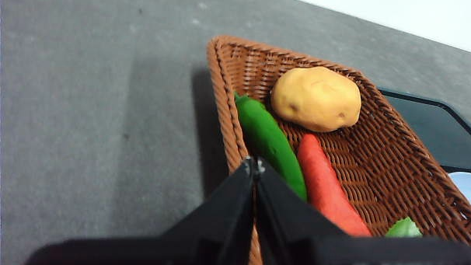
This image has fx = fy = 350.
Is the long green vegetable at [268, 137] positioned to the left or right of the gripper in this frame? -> Easy: right.
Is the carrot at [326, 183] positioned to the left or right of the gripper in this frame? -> Easy: right.
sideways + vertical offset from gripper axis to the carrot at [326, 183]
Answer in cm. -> To line the gripper up with the carrot at [326, 183] in its own frame, it should move 5.3 cm right and 8.2 cm down.
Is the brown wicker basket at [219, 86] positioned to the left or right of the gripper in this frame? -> Easy: left.
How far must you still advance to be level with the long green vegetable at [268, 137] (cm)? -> That'd be 15.3 cm.
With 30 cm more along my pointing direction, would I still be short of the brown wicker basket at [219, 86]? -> no
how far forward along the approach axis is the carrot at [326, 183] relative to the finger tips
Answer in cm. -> Looks like 12.1 cm.
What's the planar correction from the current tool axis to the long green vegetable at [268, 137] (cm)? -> The gripper should go 1.0 cm right and 5.9 cm down.
